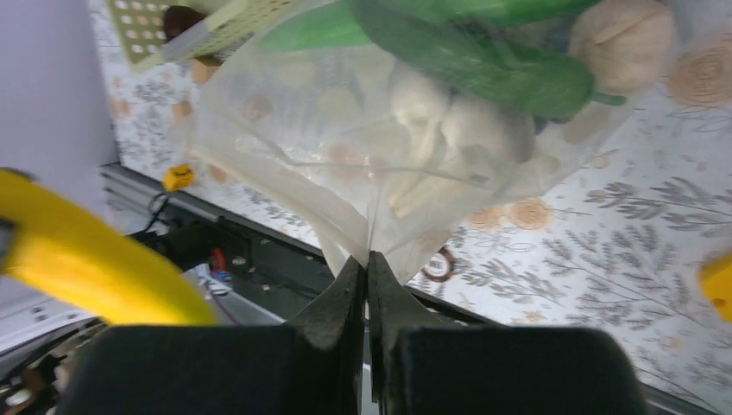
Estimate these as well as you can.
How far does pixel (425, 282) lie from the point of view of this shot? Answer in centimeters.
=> 38.3 cm
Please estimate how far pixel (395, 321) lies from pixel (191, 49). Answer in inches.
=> 15.0 in
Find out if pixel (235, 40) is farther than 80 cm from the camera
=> no
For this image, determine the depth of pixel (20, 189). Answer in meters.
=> 0.154 m
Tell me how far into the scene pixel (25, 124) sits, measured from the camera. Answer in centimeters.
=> 58.9 cm
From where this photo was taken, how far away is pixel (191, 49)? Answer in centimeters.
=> 36.2 cm
